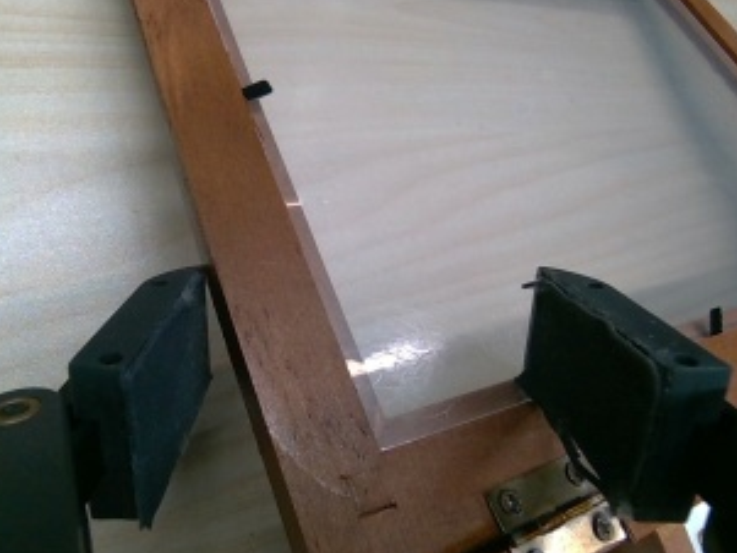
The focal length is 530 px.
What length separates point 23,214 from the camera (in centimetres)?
11.4

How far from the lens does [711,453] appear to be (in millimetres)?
72

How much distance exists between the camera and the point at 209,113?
0.108 metres

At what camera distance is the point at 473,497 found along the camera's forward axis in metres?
0.088

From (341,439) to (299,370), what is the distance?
0.013 m

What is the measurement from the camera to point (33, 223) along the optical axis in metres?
0.115

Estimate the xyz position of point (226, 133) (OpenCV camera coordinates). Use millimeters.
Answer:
(-29, -29, 107)

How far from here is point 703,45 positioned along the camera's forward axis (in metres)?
0.242

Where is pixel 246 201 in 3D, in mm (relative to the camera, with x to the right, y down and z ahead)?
(-24, -14, 101)

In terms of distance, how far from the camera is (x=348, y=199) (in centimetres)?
15.7

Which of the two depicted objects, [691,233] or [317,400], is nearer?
[317,400]

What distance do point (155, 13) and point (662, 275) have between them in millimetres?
195

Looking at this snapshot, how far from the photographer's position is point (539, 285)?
9.6 cm

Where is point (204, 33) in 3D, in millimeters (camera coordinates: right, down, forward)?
(-37, -56, 118)

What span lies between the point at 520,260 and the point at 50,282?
5.44 inches

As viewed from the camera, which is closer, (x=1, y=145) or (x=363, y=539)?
(x=363, y=539)

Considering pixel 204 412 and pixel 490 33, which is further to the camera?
pixel 490 33

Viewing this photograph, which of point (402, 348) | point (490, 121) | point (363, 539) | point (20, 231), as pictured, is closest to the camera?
point (363, 539)

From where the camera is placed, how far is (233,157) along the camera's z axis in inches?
4.09

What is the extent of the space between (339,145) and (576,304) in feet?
0.319

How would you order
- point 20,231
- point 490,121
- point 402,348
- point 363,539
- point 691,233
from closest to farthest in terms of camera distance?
1. point 363,539
2. point 20,231
3. point 402,348
4. point 490,121
5. point 691,233

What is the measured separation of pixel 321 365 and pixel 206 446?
4.5 cm
